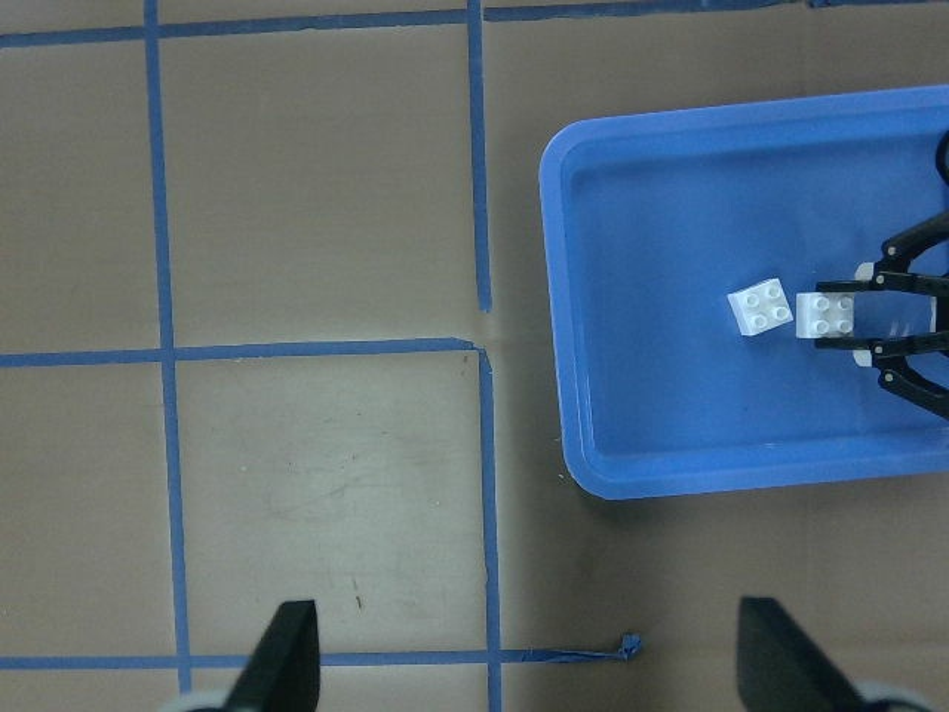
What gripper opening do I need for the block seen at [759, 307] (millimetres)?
~36 millimetres
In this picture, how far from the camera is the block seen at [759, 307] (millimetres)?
~486 millimetres
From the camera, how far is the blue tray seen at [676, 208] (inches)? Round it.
~20 inches
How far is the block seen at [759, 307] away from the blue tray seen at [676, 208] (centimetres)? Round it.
~9 centimetres
